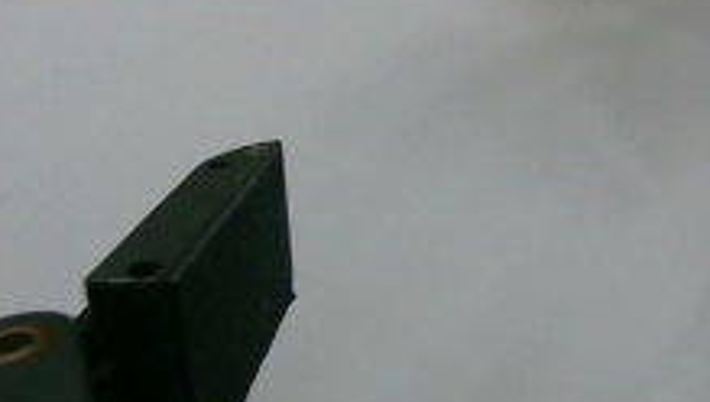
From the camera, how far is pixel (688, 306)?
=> Around 215 mm
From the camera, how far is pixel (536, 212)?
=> Around 248 mm
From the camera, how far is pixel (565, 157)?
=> Around 269 mm
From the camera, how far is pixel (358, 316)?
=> Around 221 mm
